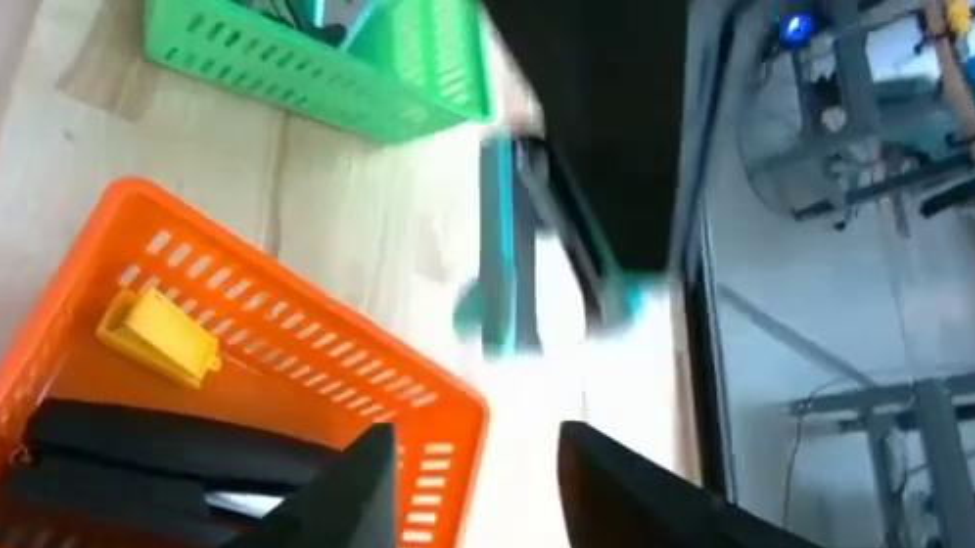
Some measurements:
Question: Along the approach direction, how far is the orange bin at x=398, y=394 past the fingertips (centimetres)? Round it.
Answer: Estimated 13 centimetres.

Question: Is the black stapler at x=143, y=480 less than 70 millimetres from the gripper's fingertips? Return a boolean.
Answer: false

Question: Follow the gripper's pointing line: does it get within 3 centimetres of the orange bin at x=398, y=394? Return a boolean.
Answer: false

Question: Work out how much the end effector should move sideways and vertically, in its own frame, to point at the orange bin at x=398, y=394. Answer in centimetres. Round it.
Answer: Move the gripper 2 centimetres to the left and 5 centimetres down.

